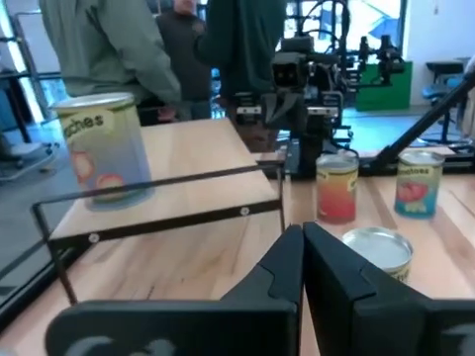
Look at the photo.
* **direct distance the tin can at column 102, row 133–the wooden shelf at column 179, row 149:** 19.1 centimetres.
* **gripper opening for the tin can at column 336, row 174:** 6.0 centimetres.
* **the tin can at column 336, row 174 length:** 11.0 centimetres.
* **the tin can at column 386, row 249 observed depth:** 30.5 centimetres.
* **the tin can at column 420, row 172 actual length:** 10.9 centimetres.
